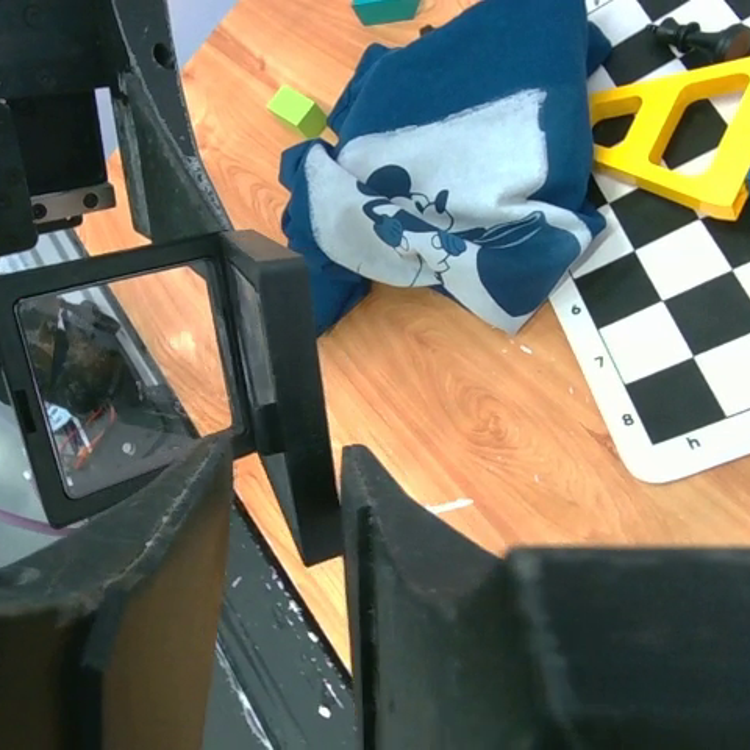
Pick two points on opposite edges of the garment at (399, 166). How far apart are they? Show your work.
True span ≈ 20.7 cm
Opposite edges: (282, 166), (591, 166)
Span in the image = 591 - 282 = 309 px
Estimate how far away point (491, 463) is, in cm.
39.6
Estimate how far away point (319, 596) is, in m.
0.43
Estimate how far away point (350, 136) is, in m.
0.45
